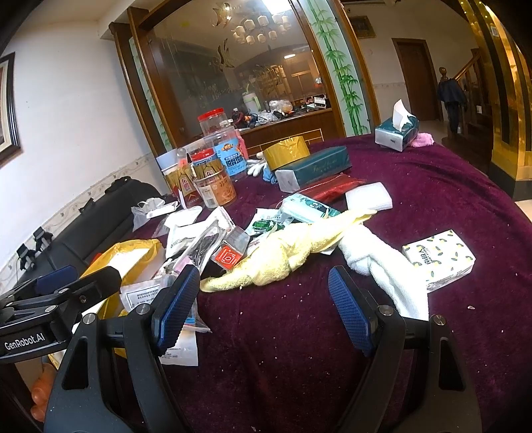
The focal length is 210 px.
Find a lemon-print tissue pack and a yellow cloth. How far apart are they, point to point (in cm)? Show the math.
Lemon-print tissue pack: pixel (427, 256), depth: about 15.1 cm
Yellow cloth: pixel (285, 250), depth: about 20.6 cm
Gap in the image plane: about 13.8 cm
Depth gap = 20.6 - 15.1 = 5.5 cm
Distance = sqrt(gap in the image plane^2 + depth gap^2) = sqrt(13.8^2 + 5.5^2) = 14.9 cm
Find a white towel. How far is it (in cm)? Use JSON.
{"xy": [366, 254], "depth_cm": 17.8}
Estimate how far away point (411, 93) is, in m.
2.662
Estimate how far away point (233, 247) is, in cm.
22.0
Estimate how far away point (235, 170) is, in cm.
58.4
